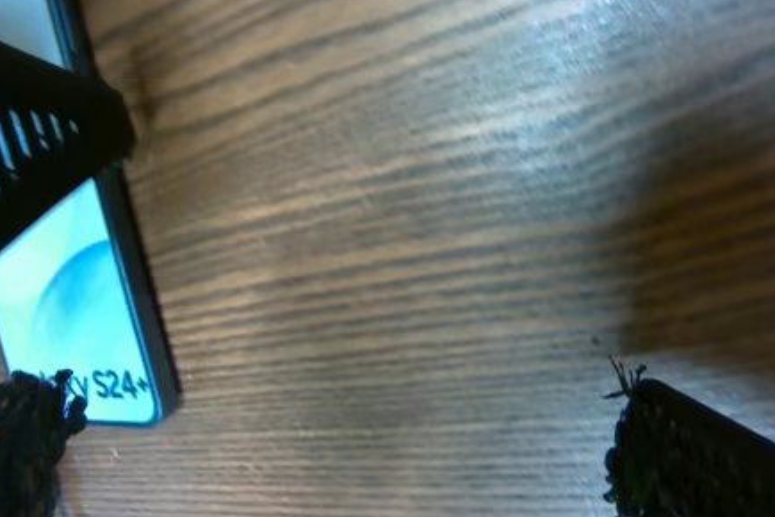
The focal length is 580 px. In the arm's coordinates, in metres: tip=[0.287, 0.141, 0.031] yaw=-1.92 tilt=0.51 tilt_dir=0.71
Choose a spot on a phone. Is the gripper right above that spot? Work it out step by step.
Phone: at (75, 312)
Spot straight below the gripper: (425, 320)
Error right in the picture ≈ -0.111 m
Error up in the picture ≈ -0.018 m
Picture right, in the arm's axes = (cos(yaw), sin(yaw)) = (cos(-1.92), sin(-1.92)) = (-0.342, -0.940)
Picture up, in the arm's axes = (-sin(yaw), cos(yaw)) = (0.940, -0.342)
Move = error right · picture right + error up · picture up = -0.111 · (-0.342, -0.940) + (-0.018) · (0.940, -0.342) = (0.021, 0.110) m
Target = tip + move = (0.287, 0.141) + (0.021, 0.110) = (0.308, 0.251) m
Distance to move = √(0.021² + 0.110²) = 0.112 m
Lined up (within 0.02 m)? 0.112 ≥ 0.02, so no
